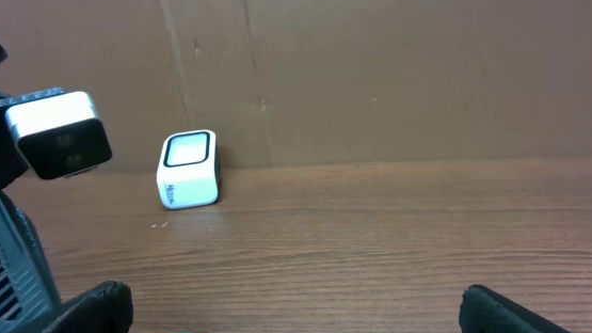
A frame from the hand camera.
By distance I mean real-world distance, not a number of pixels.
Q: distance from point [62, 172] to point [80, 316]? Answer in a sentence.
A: My estimate is 14.7 cm.
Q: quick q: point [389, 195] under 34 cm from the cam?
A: nope
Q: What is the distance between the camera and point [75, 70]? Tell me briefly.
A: 65.3 cm, roughly.
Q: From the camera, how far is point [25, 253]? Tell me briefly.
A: 15.2 cm or so.
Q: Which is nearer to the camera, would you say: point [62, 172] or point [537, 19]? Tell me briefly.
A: Point [62, 172].
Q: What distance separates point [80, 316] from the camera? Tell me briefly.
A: About 7.4 cm from the camera.
